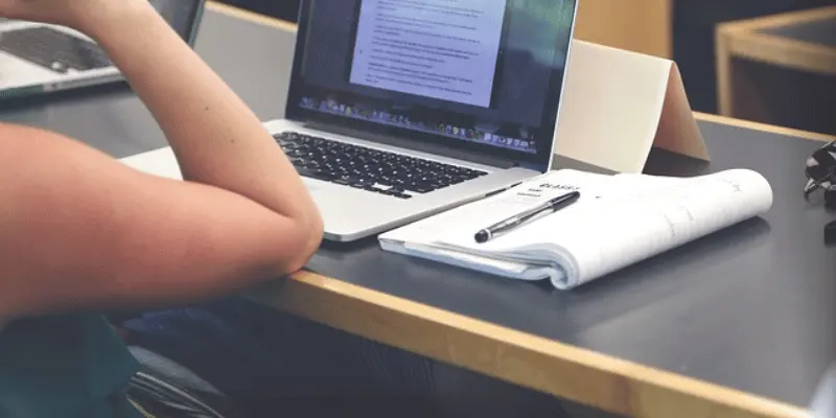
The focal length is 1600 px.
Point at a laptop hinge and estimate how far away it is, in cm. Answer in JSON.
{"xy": [413, 144], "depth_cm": 191.3}
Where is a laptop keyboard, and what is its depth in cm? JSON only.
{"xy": [370, 167], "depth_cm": 181.4}
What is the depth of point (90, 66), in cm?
226.9
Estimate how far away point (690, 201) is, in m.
1.570
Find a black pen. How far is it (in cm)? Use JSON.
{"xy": [527, 216], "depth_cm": 159.0}
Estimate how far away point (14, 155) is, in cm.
134.8
